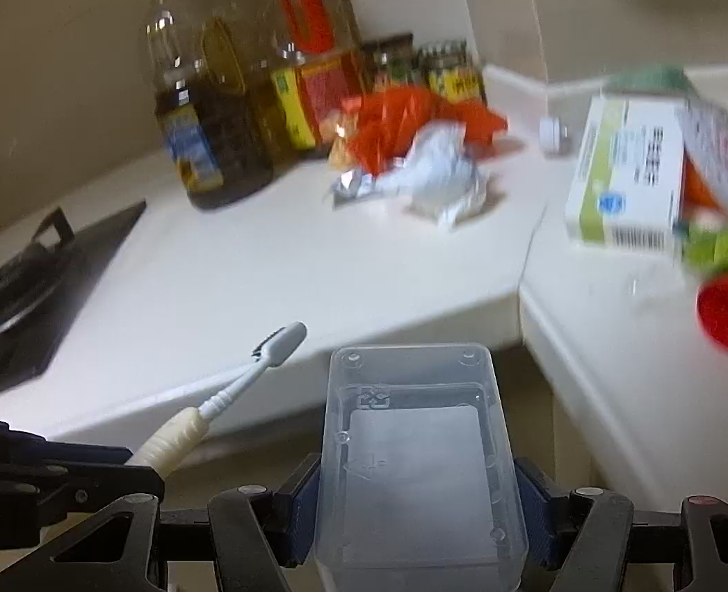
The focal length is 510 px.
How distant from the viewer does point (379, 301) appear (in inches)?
12.63

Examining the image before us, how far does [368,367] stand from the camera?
6.19 inches

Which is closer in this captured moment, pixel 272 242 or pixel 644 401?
pixel 644 401

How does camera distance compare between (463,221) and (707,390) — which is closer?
(707,390)

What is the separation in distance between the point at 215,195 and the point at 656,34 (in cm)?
50.8

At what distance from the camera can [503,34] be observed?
0.51m

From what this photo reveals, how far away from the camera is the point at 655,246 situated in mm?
278

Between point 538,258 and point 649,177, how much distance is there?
0.296ft

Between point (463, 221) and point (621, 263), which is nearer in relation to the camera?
point (621, 263)

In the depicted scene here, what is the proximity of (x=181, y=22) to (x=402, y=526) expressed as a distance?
0.57 m

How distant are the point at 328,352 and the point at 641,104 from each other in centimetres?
27.9

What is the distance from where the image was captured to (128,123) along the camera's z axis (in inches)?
30.25

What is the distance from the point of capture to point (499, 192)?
1.340 ft

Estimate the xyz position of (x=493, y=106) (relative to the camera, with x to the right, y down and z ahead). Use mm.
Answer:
(155, -237, 600)

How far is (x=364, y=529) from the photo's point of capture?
4.55 inches

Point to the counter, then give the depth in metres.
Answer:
(282, 273), 0.395 metres

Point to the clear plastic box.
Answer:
(418,460)

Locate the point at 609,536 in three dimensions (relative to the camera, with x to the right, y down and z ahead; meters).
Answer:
(0.039, 0.038, 0.070)

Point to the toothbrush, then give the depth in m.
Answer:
(179,440), 0.204 m

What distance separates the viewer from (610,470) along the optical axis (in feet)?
0.65
